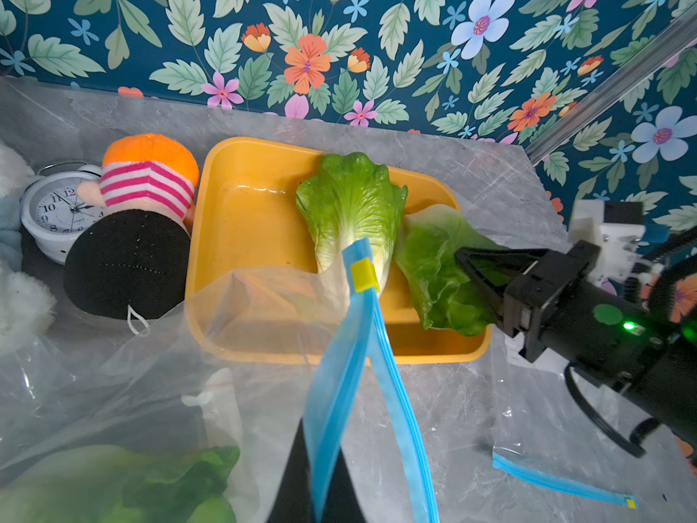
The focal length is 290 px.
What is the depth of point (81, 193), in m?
0.280
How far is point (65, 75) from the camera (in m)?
0.396
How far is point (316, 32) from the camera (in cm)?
40.8
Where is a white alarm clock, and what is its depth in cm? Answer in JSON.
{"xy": [52, 208], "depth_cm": 28.8}
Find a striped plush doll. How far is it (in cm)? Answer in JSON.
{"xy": [144, 181], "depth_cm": 27.4}
